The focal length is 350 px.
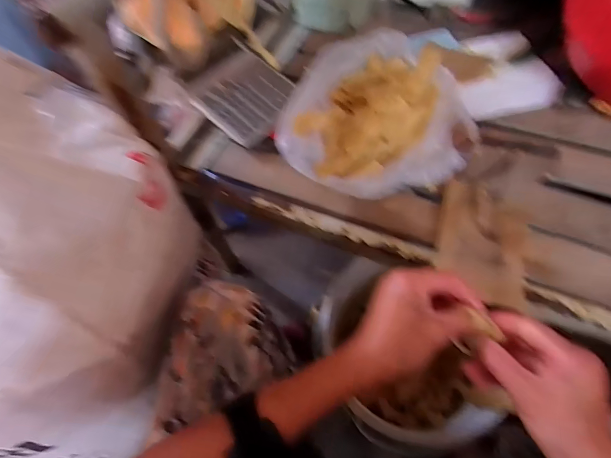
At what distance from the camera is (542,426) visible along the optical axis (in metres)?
0.237

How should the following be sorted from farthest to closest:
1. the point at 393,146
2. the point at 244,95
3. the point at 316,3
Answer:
the point at 316,3 → the point at 244,95 → the point at 393,146

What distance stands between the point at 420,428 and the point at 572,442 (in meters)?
0.311

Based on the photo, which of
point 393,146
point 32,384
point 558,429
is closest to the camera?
point 32,384

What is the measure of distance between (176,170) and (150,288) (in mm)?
253

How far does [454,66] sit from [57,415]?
631 mm

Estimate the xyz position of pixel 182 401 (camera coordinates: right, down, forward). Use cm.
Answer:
(-9.7, 13.6, 27.4)

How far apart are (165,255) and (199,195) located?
0.636 ft

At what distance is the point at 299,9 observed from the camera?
59.3 centimetres

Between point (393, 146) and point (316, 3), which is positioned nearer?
point (393, 146)

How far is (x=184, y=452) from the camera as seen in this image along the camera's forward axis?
0.782 ft

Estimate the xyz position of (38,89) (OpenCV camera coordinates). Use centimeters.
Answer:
(-23.4, -12.3, 30.6)

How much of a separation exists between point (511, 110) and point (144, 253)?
51.2 cm

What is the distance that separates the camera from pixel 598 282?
366 millimetres

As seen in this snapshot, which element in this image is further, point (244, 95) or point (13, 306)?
point (244, 95)

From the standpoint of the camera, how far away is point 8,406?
0.691ft

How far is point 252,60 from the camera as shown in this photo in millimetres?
508

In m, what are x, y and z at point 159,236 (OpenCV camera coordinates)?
(-0.120, 0.006, 0.287)

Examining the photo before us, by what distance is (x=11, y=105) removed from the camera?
10.87 inches

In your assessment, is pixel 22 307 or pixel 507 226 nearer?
pixel 22 307

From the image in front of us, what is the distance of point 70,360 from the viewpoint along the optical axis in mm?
212

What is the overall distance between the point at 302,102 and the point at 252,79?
0.121 meters

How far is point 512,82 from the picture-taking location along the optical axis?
515mm
